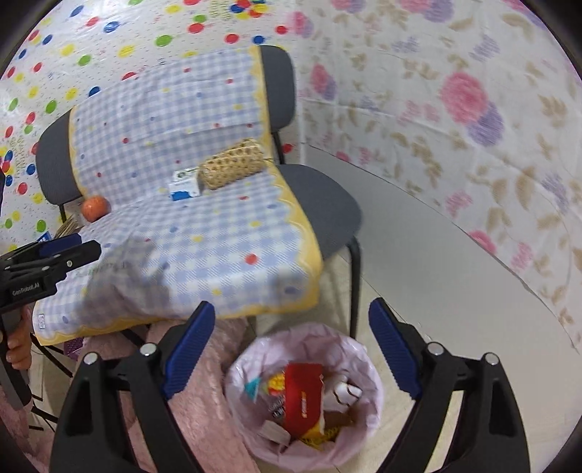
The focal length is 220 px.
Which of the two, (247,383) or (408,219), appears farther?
(408,219)

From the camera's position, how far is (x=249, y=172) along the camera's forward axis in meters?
0.49

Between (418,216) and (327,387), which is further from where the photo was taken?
(418,216)

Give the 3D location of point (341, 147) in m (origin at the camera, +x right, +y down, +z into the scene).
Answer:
(0.166, -0.316, 0.663)

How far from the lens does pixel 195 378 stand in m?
0.25

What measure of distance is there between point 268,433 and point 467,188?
609 millimetres

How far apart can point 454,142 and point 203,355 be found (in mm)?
603

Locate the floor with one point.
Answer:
[365, 315]

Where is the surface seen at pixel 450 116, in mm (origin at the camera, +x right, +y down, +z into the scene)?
(319, -256, 306)

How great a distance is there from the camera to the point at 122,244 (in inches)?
12.02

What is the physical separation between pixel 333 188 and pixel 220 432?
427mm

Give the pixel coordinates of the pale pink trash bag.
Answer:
[305,338]

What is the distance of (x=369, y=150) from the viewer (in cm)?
56.0

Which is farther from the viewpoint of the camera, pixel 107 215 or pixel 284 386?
pixel 107 215

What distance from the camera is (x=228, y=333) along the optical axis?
416 millimetres

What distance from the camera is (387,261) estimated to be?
0.66 metres

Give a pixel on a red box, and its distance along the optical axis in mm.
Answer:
(301, 396), 353 mm

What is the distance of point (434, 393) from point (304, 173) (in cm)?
46.7

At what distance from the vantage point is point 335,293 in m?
0.79

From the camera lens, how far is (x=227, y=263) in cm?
28.0
